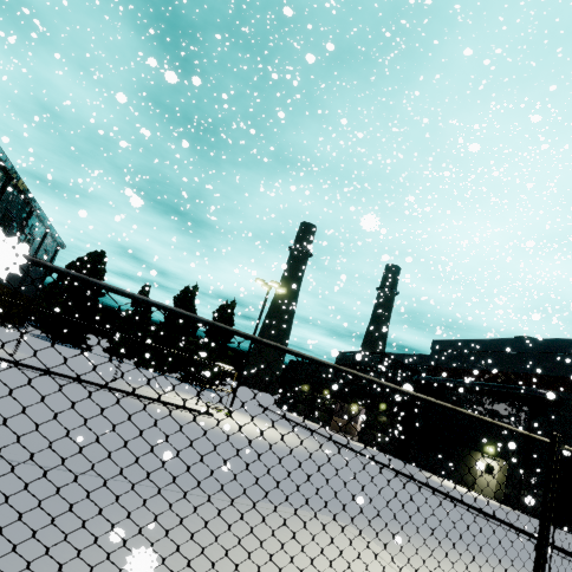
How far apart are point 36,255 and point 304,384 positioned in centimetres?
4456

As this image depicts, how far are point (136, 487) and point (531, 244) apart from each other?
862cm

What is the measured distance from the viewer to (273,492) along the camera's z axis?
1092 centimetres

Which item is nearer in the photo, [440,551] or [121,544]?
[121,544]

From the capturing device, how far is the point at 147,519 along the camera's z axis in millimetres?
6090

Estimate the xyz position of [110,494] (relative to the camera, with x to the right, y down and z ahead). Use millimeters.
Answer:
(-3126, 3746, 6659)

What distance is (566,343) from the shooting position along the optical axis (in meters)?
23.5

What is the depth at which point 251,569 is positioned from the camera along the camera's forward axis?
17.9 feet

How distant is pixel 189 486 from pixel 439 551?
7.03 meters

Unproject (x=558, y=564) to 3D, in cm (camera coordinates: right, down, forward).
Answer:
(951, 975, 1262)

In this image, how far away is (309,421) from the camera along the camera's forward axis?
4832 centimetres

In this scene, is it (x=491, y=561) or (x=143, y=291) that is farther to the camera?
(x=143, y=291)

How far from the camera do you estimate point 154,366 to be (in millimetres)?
51999

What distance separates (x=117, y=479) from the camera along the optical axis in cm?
742

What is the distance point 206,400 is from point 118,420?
19.7m

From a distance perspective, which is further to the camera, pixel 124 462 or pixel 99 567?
pixel 124 462

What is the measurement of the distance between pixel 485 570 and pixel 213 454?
8919 millimetres

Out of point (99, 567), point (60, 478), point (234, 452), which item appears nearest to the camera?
point (99, 567)

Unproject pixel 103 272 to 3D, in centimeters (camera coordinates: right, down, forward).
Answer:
(-2819, -185, 5919)

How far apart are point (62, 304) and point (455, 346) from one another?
177 ft

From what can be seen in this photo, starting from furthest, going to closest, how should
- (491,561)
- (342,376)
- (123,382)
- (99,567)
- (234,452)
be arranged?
1. (342,376)
2. (123,382)
3. (234,452)
4. (491,561)
5. (99,567)

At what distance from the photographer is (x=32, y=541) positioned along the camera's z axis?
4.56m

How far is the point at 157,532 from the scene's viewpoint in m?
5.74
